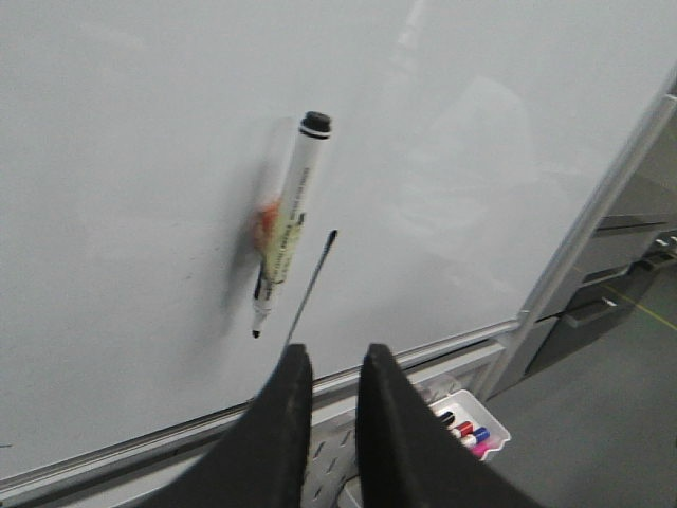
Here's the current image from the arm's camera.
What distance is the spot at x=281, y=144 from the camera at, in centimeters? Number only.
26.5
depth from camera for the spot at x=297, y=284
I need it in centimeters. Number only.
34.0
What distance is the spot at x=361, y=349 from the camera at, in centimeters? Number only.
45.5
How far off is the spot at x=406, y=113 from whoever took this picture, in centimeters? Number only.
31.3
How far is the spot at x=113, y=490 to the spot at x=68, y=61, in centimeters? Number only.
28.6
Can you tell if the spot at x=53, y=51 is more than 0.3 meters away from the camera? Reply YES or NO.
NO
